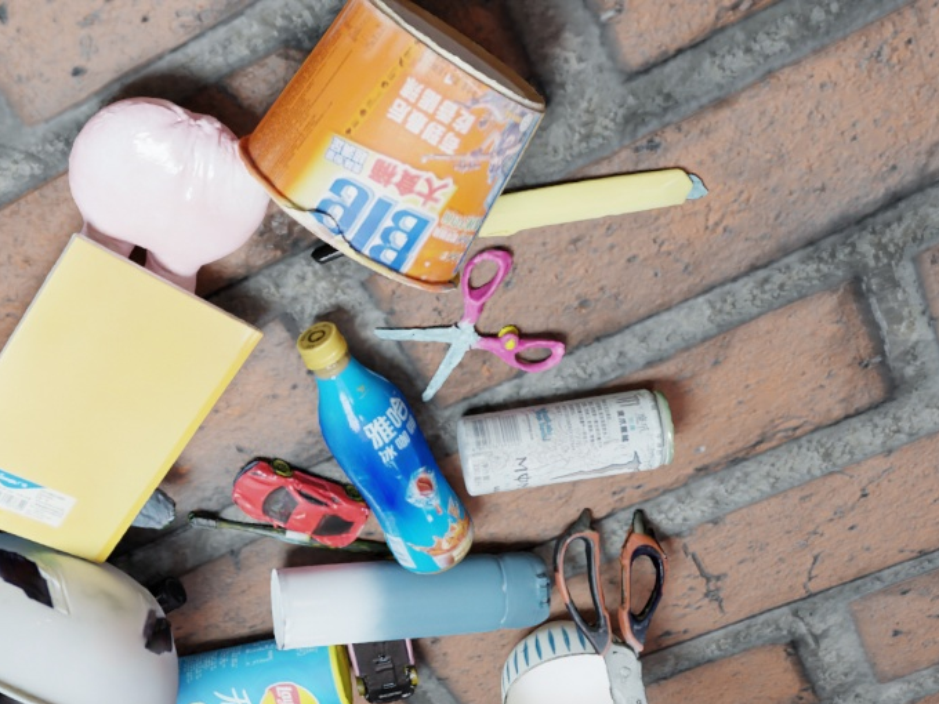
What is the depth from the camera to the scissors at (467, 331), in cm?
86.7
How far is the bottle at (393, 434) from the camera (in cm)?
90.2
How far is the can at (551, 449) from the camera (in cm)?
90.8
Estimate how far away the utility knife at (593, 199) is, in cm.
80.5
